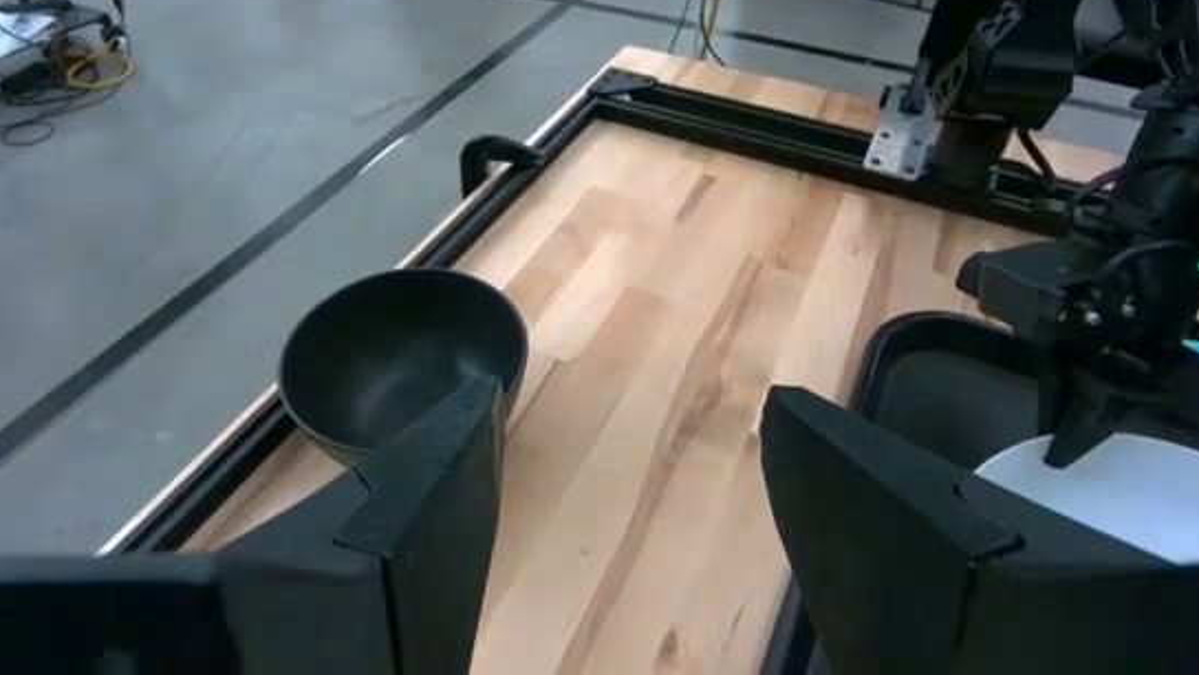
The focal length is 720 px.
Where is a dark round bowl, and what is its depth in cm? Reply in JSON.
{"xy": [417, 329], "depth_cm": 49.4}
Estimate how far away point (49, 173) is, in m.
2.184
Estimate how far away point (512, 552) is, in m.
0.416
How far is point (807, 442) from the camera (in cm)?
8.7
